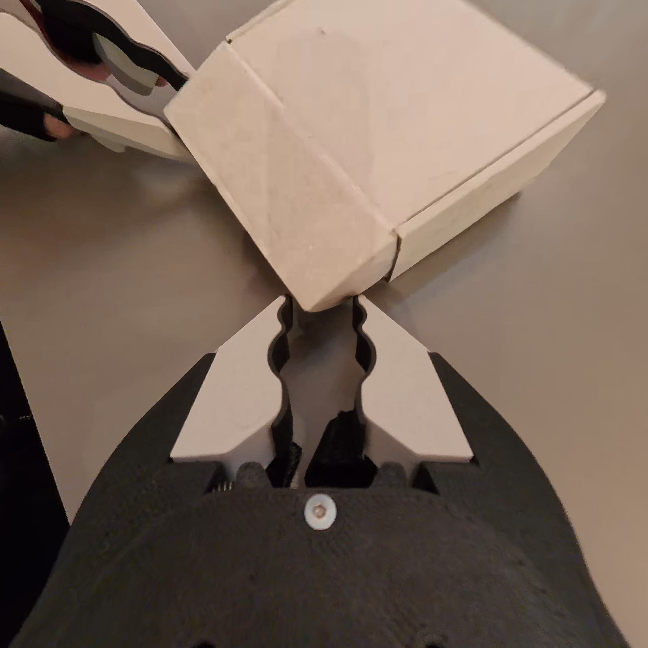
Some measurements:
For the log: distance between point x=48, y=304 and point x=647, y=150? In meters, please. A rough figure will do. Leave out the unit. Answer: 0.40
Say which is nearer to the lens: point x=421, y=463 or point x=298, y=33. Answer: point x=421, y=463
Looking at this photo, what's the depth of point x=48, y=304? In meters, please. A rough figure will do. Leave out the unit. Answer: 0.19
